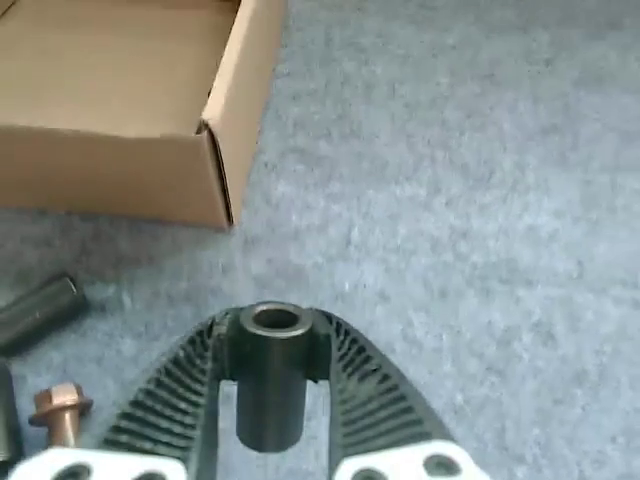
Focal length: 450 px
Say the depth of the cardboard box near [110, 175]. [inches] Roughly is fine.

Relative to the camera, the cardboard box near [110, 175] sits at a depth of 7 inches.

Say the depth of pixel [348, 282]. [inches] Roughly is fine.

Relative to the camera, pixel [348, 282] sits at a depth of 8 inches.

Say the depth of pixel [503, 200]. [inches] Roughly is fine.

Relative to the camera, pixel [503, 200] sits at a depth of 9 inches.

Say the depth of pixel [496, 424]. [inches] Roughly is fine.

Relative to the camera, pixel [496, 424] sits at a depth of 7 inches.

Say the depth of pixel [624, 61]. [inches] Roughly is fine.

Relative to the camera, pixel [624, 61] sits at a depth of 11 inches.

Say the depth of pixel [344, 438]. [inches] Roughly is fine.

Relative to the camera, pixel [344, 438] sits at a depth of 3 inches.

